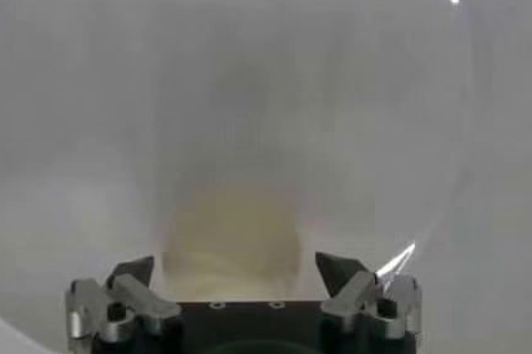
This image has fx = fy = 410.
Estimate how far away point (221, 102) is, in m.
0.240
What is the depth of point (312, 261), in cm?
26.7
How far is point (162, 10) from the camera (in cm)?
22.4
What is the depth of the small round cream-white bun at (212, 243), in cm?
26.2
